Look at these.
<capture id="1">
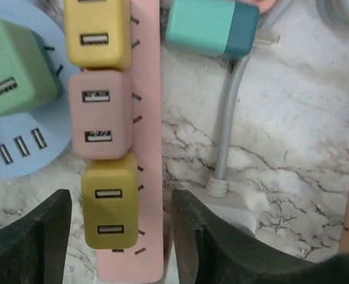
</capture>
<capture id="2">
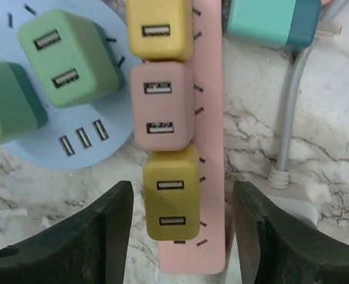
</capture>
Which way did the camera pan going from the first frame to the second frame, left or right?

left

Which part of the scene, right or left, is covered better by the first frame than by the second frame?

right

